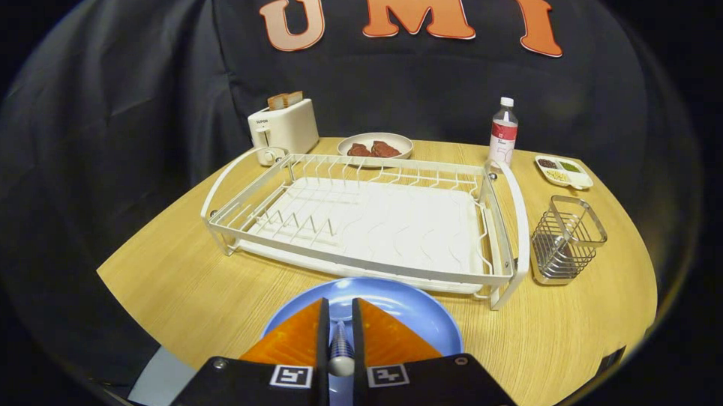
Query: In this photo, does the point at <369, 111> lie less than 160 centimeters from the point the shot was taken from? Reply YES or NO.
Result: YES.
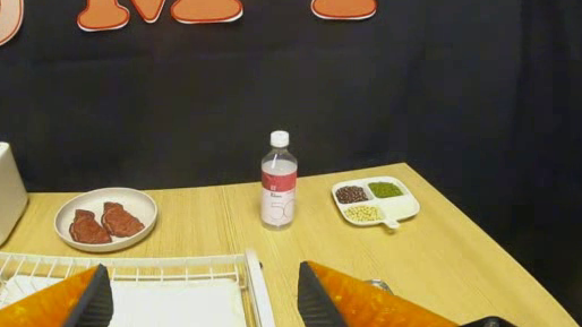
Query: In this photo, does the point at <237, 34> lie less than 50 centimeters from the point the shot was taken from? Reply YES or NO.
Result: NO.
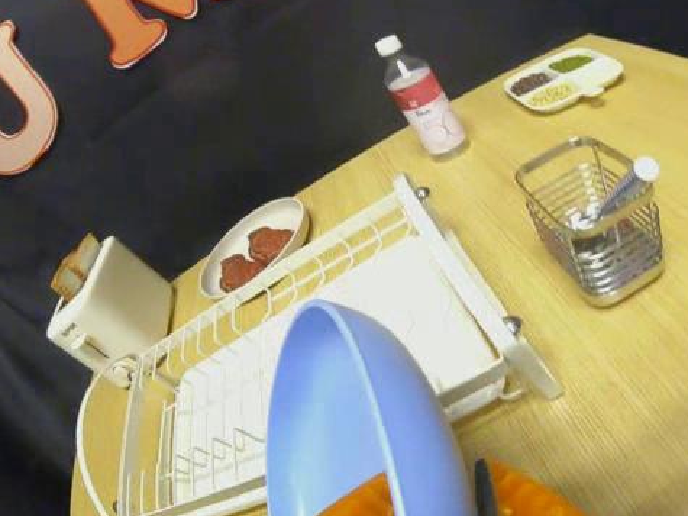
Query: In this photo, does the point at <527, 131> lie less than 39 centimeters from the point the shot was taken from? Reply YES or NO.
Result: NO.
